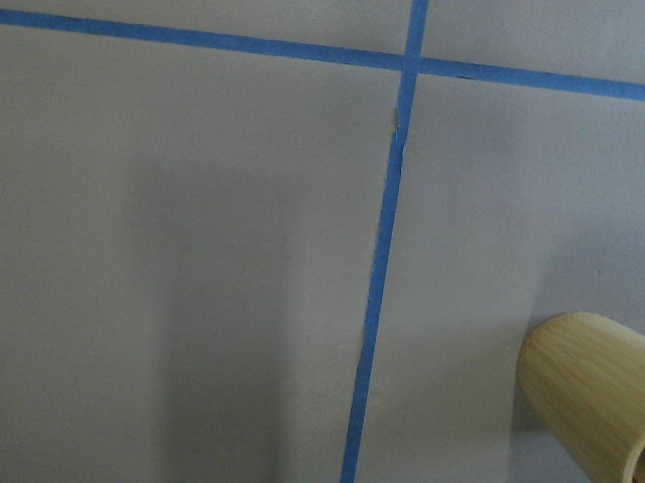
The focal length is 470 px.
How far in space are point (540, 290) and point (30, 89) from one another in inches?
14.71

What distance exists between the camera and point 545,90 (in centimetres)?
30.3

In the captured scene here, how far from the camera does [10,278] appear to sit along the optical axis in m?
0.331

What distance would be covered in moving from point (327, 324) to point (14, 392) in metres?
0.234

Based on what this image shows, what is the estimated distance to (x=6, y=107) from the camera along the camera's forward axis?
320mm

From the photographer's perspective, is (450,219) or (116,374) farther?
(116,374)

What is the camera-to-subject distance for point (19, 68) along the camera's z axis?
317 millimetres

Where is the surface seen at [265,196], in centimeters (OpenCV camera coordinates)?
(-4.0, -3.0, 31.7)

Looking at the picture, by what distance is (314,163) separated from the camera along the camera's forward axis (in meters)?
0.314

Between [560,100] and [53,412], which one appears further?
[53,412]

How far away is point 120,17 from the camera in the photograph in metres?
0.311

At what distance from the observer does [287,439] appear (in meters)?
0.332

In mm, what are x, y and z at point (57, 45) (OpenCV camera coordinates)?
(-180, -132, 315)

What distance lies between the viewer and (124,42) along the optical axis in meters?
0.312

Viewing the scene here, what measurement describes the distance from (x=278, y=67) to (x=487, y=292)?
8.11 inches

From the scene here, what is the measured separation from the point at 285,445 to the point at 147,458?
0.334 ft

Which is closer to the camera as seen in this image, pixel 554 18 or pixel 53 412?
pixel 554 18

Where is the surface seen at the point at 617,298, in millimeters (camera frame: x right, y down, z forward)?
(197, 39, 313)

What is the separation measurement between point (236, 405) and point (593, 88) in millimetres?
322

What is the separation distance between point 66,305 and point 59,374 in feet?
0.170

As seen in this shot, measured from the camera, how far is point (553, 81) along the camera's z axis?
30.2 centimetres
